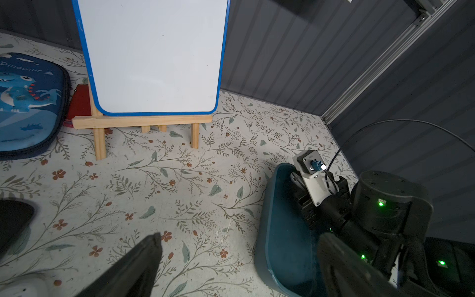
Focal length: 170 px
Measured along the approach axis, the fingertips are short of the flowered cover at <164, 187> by 19.5 centimeters.
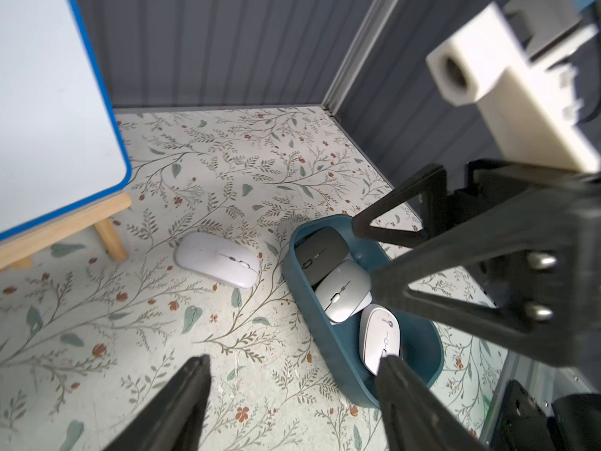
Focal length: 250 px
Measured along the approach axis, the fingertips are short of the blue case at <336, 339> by 14.0 centimeters.
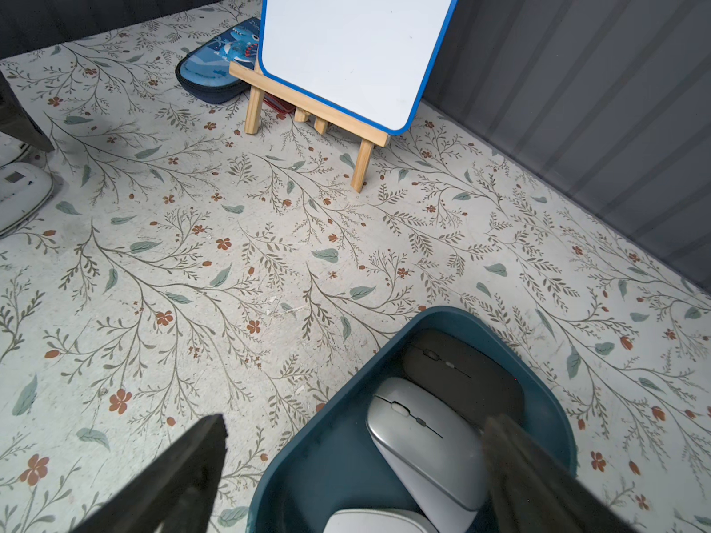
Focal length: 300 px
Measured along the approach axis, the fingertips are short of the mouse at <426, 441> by 9.0 centimeters.
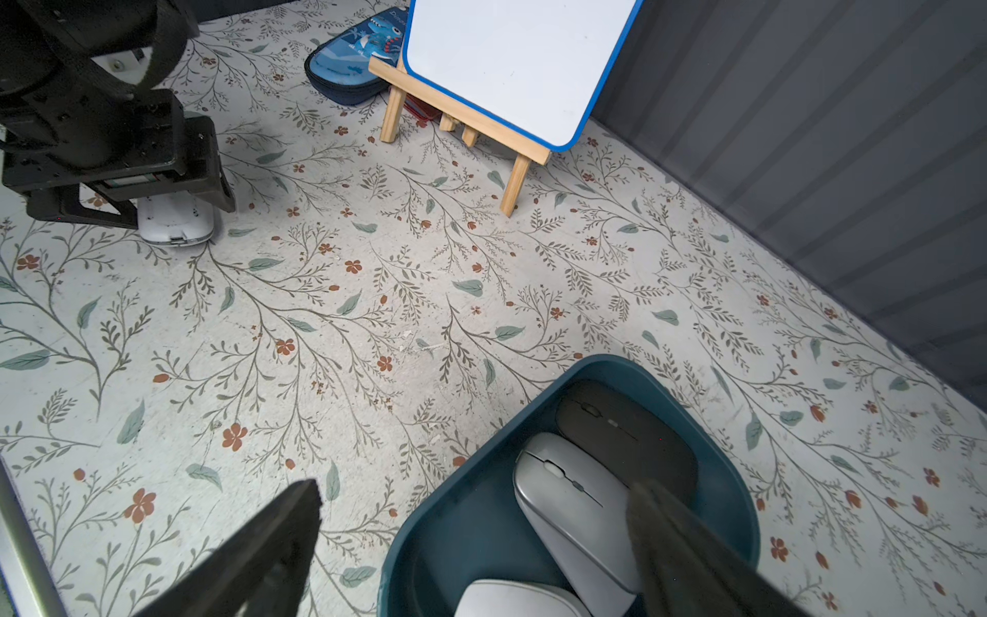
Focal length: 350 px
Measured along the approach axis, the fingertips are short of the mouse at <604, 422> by 14.3 centimeters.
